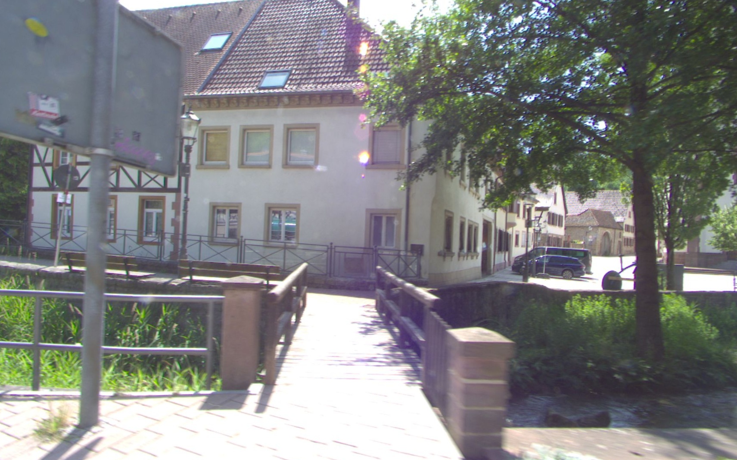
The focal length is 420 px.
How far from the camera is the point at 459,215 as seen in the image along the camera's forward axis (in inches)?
697

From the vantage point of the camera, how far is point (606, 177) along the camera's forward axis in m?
15.3

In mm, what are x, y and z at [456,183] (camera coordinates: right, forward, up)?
(3598, 17359, 1803)

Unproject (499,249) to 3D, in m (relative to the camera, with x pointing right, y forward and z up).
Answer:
(9.82, 31.89, -1.42)

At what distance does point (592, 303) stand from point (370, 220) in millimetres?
8464

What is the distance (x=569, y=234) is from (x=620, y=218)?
36.7 ft

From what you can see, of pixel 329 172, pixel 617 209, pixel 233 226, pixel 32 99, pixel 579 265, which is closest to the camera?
pixel 32 99

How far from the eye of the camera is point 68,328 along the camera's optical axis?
8.55 meters

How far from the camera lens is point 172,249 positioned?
1667 cm

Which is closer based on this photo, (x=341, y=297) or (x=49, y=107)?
(x=49, y=107)

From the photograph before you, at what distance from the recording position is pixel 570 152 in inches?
520

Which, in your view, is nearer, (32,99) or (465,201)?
(32,99)

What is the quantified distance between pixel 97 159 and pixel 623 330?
13.0 metres

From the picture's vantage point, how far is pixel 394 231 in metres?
15.0

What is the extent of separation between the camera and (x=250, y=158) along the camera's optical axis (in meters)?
16.2

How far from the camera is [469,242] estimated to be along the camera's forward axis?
2063 centimetres

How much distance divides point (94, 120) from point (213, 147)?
14264mm

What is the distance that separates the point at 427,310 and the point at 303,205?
23.2 feet

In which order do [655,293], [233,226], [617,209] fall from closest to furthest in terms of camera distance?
[655,293], [233,226], [617,209]

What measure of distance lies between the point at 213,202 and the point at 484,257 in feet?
55.8

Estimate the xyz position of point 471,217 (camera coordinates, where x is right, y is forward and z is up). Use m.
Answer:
(5.00, 20.62, 0.55)

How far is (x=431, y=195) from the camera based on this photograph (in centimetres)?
1447

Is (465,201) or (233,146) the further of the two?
(465,201)
